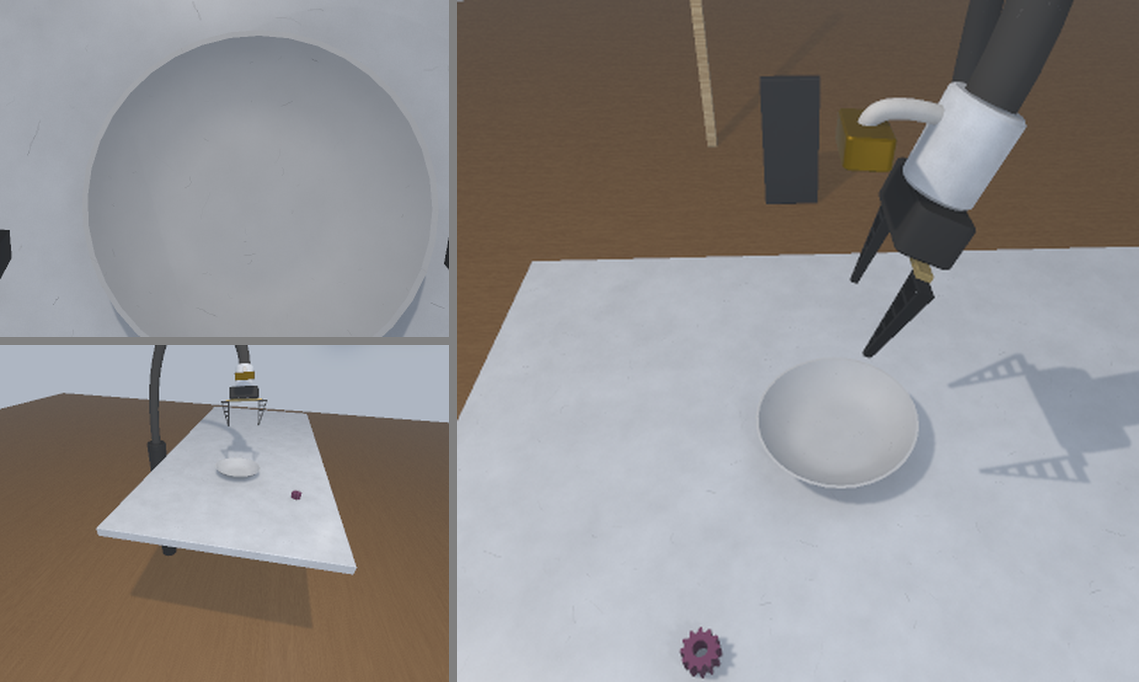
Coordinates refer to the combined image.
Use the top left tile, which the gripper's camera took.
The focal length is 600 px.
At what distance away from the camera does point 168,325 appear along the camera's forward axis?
0.316m

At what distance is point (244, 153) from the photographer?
34.1 centimetres

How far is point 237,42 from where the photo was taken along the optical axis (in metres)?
0.317

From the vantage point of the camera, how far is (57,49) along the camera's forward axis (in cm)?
35.3

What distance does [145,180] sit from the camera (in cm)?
33.5

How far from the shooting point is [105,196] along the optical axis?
0.320 meters

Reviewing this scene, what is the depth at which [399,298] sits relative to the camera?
12.00 inches

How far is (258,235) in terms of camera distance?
13.27 inches
